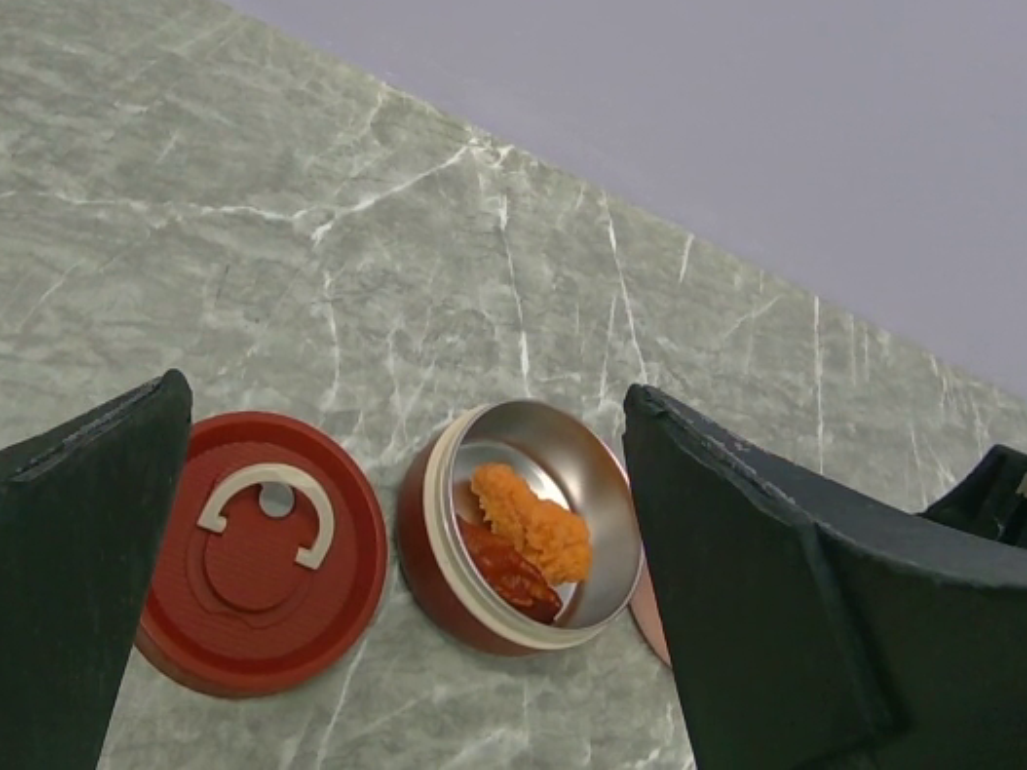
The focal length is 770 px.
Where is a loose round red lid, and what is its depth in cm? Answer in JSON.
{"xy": [262, 552], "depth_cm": 31.7}
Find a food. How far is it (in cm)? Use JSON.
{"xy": [525, 527], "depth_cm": 36.4}
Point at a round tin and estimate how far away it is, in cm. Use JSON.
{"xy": [433, 507], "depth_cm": 33.4}
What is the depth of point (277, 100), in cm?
47.8
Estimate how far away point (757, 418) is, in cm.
55.2
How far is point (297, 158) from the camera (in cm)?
46.1
